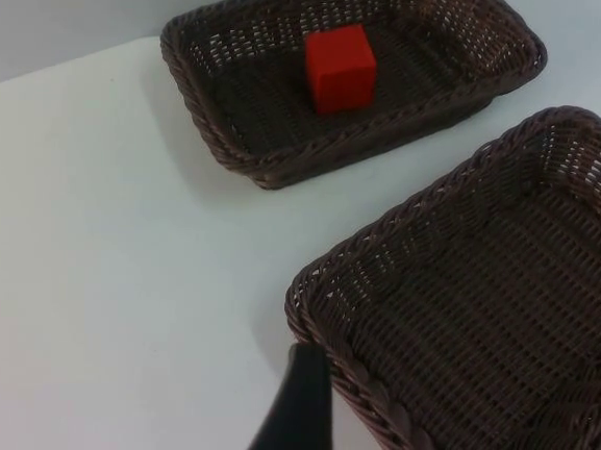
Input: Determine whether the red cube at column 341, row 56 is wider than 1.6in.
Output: Yep.
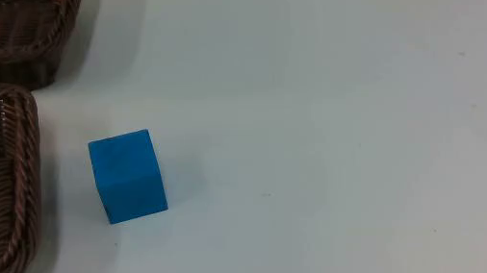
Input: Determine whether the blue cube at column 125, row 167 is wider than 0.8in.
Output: Yep.
